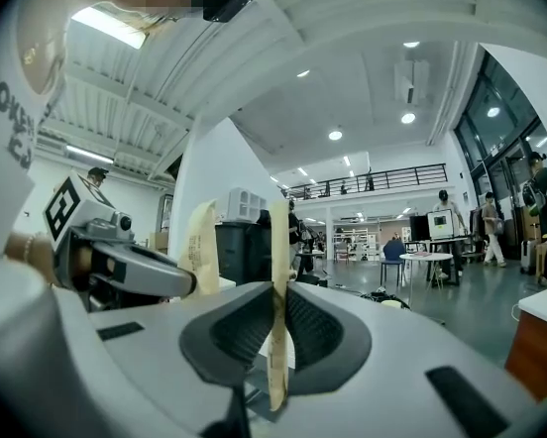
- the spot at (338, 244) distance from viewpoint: 5.64 metres
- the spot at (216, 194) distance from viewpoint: 2.77 metres
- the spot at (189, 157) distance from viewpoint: 1.61 metres
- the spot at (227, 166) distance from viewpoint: 3.06 metres
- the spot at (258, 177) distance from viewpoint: 4.09 metres
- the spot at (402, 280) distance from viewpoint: 2.23 metres
